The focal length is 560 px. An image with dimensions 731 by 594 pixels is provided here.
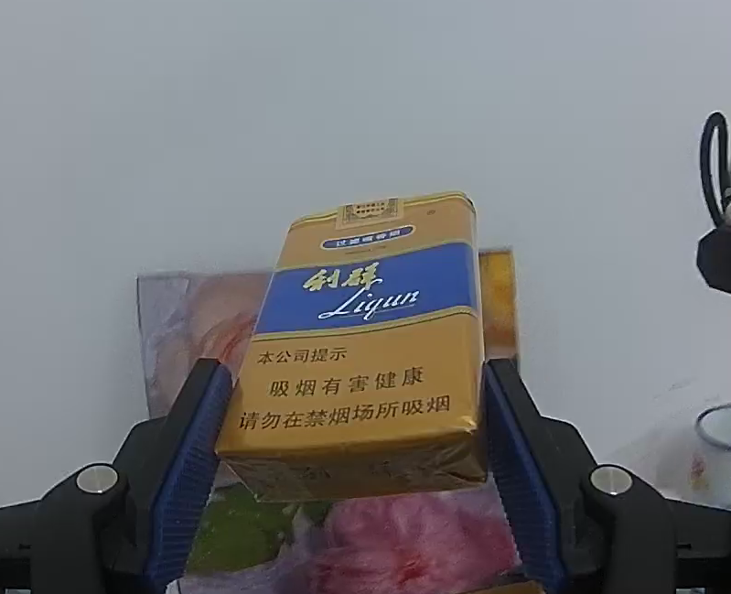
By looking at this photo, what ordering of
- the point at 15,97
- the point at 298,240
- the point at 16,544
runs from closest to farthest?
1. the point at 16,544
2. the point at 298,240
3. the point at 15,97

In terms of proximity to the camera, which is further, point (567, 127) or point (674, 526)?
point (567, 127)

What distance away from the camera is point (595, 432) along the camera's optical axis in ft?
1.815

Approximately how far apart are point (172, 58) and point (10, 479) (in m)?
0.404

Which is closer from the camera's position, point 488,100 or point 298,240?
point 298,240

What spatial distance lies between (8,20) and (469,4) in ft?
1.292

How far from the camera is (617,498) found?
0.074m

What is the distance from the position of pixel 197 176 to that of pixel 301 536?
0.299 m

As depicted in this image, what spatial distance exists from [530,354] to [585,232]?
0.124 metres

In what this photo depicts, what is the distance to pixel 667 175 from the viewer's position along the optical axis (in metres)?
0.505

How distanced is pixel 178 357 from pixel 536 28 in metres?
0.412

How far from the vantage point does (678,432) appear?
1.931ft

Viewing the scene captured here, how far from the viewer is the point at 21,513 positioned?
2.76 inches

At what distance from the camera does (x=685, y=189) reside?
51.4cm

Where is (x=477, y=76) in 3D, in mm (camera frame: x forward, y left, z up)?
(442, -95, 184)

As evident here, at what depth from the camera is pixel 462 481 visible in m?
0.108

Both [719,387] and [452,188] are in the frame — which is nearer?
[452,188]

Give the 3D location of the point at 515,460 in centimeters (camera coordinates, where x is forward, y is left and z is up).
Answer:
(9.0, -2.5, -2.8)

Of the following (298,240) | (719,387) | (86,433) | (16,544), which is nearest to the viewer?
(16,544)

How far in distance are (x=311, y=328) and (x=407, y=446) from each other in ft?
0.125

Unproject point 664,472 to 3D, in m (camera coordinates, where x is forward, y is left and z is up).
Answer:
(0.598, -0.363, -0.225)

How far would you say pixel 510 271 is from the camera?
1.496 ft

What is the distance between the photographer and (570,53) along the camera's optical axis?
0.456 m
